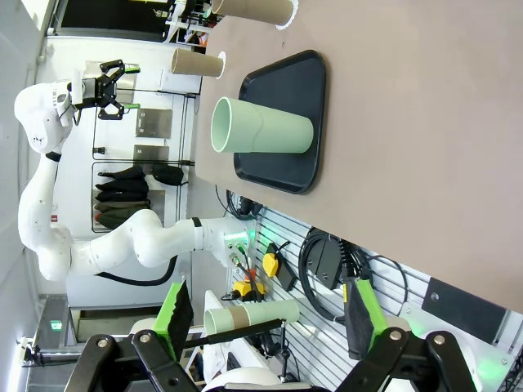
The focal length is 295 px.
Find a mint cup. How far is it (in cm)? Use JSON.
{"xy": [261, 126], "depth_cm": 43.9}
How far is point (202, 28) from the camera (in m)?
2.60
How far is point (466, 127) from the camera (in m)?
0.26
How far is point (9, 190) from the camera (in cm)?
264.1
